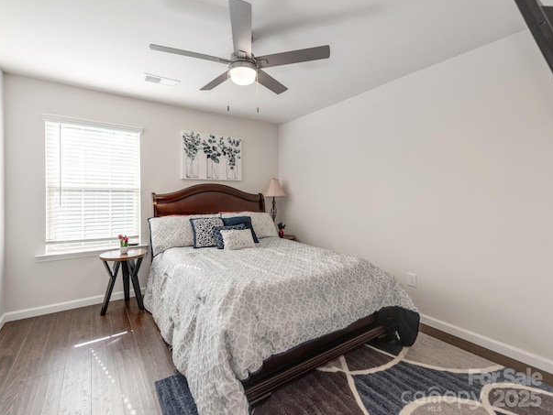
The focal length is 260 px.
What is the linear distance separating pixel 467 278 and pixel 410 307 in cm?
65

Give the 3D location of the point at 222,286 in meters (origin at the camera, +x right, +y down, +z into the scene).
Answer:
(-0.36, 0.52, 1.73)

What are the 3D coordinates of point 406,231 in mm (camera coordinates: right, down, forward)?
(1368, 250, 2819)

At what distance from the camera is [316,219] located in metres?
3.89

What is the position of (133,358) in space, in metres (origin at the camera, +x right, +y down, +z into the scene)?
(-1.13, 1.19, 2.07)

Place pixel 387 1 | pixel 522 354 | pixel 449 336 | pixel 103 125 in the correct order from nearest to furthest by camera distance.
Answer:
pixel 387 1 → pixel 522 354 → pixel 449 336 → pixel 103 125

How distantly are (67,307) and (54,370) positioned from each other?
1210 millimetres

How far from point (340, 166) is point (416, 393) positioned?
2.47 meters

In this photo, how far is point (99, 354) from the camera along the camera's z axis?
211cm

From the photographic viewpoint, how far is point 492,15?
1841mm

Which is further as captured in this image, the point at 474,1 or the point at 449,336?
the point at 449,336

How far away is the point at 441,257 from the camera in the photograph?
2.56 meters

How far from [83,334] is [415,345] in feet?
9.77

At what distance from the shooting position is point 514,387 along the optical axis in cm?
183

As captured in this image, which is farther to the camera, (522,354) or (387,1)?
(522,354)

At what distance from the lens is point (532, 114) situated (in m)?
2.01

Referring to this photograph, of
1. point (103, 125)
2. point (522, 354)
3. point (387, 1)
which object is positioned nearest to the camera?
point (387, 1)

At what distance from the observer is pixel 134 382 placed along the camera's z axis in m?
1.81

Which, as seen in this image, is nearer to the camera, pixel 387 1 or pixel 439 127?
pixel 387 1

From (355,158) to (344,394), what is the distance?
246 centimetres

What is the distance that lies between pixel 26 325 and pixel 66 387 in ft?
4.33

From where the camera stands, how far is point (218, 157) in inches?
154

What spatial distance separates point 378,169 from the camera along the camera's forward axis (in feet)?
10.0
